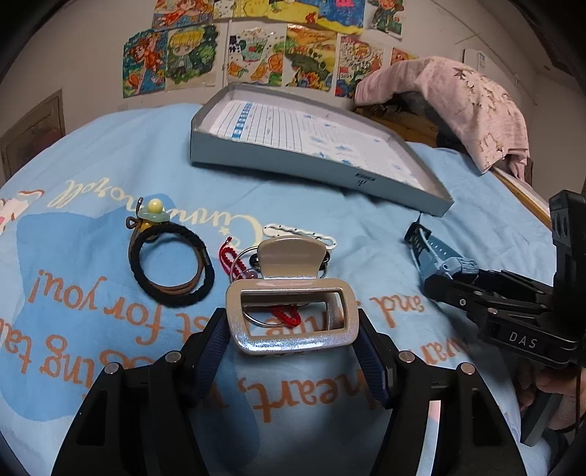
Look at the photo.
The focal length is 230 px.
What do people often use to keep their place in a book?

A bookmark

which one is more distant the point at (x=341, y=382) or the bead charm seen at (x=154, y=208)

bead charm seen at (x=154, y=208)

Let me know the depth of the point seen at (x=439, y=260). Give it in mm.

155

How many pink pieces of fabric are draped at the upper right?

One

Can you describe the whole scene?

Small accessories, including dark bands and a red cord, lie on a surface covered with blue fabric, with a shallow grey tray or lid behind them. Black gripper fingers reach in from the bottom near a shiny metal piece, and another black device comes in from the right. Colourful pictures hang on the pale wall at the back.

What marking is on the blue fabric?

The blue fabric is printed with lettering, some of it orange and some of it cream.

